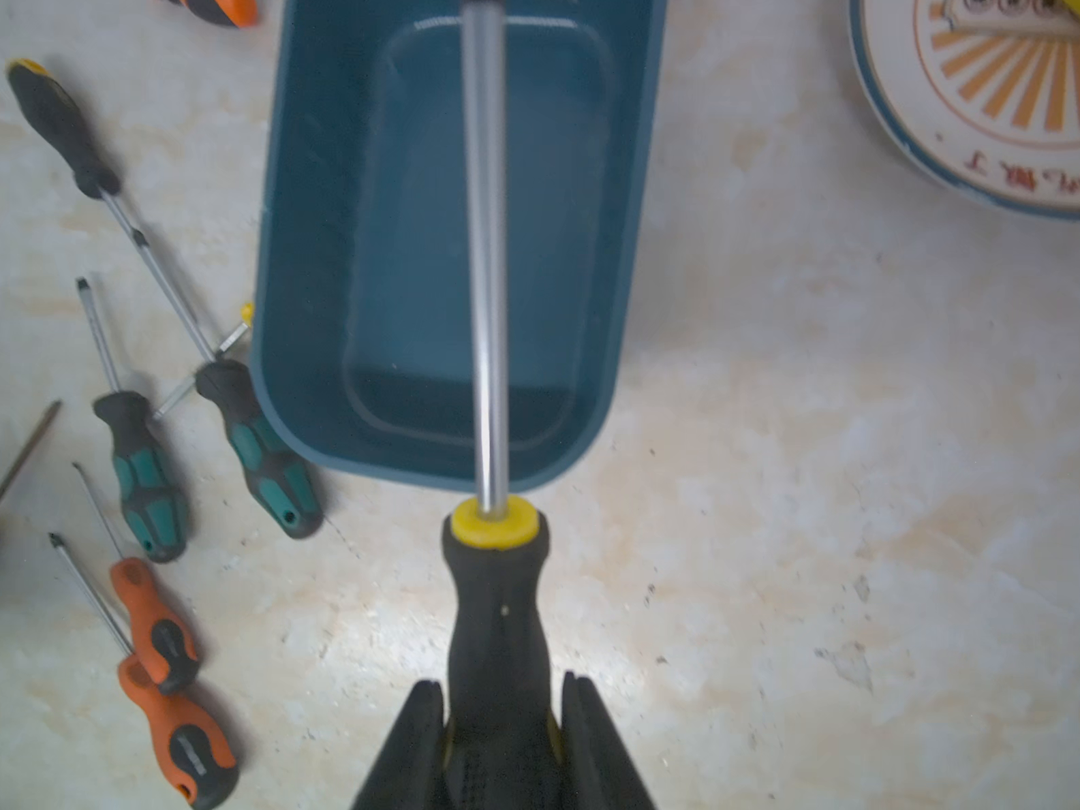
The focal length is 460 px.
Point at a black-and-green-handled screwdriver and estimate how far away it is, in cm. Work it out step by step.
Location: (277, 479)
Opposite edges: (19, 60), (312, 533)
Span in pixels = √((312 - 19)² + (533 - 60)²) = 556 px
Physical span ≈ 31.4 cm
Depth = focal length · physical span / span in pixels = 460 · 31.4 / 556 = 26.0 cm
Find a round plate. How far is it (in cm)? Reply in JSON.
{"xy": [1027, 116], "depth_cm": 20.8}
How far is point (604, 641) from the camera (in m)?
0.25
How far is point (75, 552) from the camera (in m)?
0.30
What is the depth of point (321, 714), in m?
0.28
